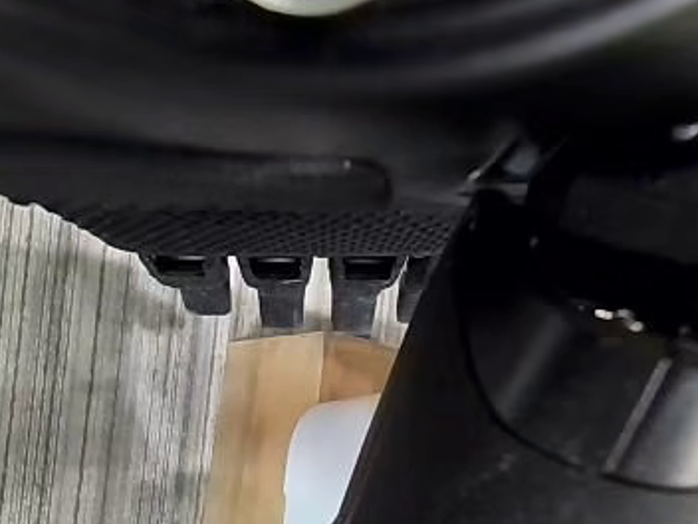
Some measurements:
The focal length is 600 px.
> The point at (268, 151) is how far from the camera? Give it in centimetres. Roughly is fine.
around 6 cm
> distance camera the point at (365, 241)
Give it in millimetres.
around 97 mm
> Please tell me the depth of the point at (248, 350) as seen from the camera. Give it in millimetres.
around 567 mm
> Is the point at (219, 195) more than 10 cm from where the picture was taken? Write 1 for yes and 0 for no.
0
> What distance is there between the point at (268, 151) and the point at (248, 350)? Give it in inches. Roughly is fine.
around 21 in
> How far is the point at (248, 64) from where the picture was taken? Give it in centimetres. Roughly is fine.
around 5 cm
